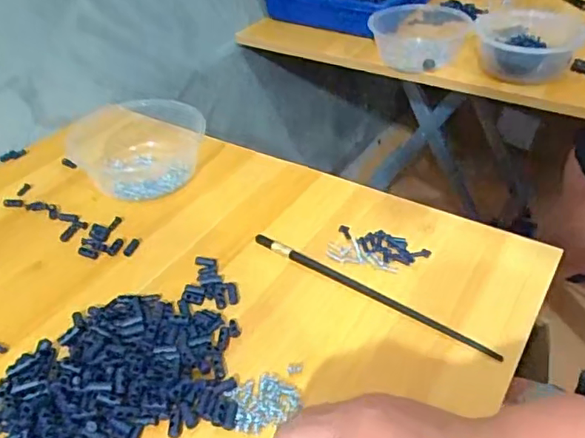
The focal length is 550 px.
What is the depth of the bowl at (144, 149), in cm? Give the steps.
Endpoints: (65, 147), (200, 147)
True size ~ 14.4 cm
Size in pixels = 200 - 65 = 135 px
Depth = focal length * true size / size in pixels = 550 * 14.4 / 135 = 58.7 cm
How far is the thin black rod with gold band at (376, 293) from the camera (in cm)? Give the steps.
Endpoints: (255, 236), (503, 357)
True size ~ 22.8 cm
Size in pixels = sqrt((503 - 255)**2 + (357 - 236)**2) = 276 px
Depth = focal length * true size / size in pixels = 550 * 22.8 / 276 = 45.4 cm
